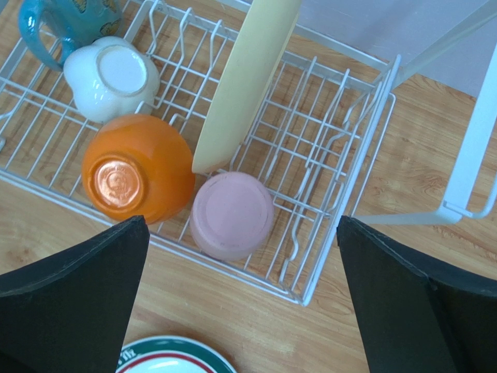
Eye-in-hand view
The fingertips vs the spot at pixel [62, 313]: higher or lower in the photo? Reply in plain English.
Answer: In the photo, the fingertips appear higher than the spot at pixel [62, 313].
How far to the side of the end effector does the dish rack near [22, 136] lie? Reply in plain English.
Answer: 0.283 meters to the left.
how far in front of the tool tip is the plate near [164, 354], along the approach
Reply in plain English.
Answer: Roughly 0.009 meters ahead of the tips.
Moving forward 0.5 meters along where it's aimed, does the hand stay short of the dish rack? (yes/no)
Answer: No
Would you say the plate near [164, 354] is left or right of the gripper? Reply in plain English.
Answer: I'm going with left.
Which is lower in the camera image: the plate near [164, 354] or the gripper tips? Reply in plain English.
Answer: The plate near [164, 354] is lower in the camera image.
